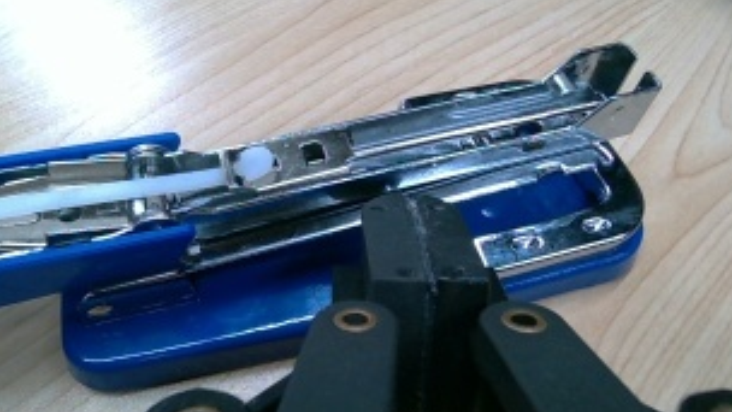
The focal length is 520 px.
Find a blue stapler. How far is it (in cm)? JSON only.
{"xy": [186, 242], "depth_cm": 9.2}
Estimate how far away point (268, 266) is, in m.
0.11
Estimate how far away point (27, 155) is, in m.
0.10
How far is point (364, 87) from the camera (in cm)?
16.2
